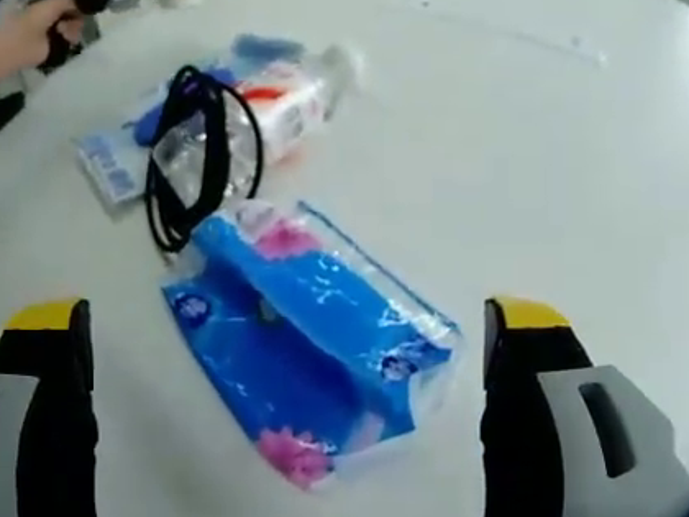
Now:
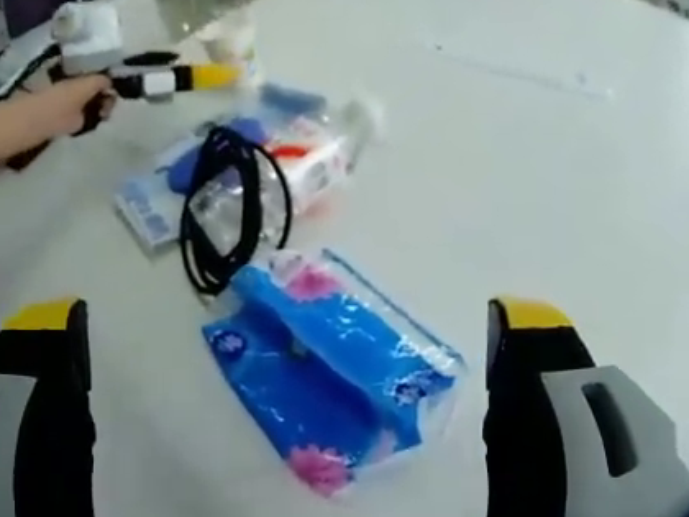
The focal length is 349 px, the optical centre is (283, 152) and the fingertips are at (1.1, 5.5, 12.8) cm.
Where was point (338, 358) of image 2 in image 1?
[315, 326]
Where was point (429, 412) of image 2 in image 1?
[422, 388]
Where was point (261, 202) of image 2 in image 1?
[229, 148]
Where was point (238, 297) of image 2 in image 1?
[201, 254]
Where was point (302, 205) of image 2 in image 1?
[275, 154]
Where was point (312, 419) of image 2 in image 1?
[285, 397]
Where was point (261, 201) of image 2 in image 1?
[229, 147]
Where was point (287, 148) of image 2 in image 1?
[260, 90]
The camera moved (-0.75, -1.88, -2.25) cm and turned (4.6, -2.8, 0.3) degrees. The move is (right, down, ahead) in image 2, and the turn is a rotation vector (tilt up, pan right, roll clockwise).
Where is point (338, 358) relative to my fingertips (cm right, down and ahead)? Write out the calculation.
Match in image 1: (315, 326)
Lens distortion: too large to triangulate
Estimated depth ≈ 14.5 cm
Right of the camera ≈ 2.7 cm
Down from the camera ≈ 9.9 cm
Offset = (right, down, depth) - fingertips = (2.7, 9.9, 14.5) - (1.1, 5.5, 12.8) = (1.6, 4.4, 1.7) cm
Between the fingers? no
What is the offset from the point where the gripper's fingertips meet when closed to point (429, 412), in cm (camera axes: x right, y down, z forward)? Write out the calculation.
Match in image 1: (422, 388)
Lens distortion: too large to triangulate
Estimated depth ≈ 13.3 cm
Right of the camera ≈ 7.7 cm
Down from the camera ≈ 13.6 cm
Offset = (right, down, depth) - fingertips = (7.7, 13.6, 13.3) - (1.1, 5.5, 12.8) = (6.6, 8.1, 0.5) cm
Between the fingers? no
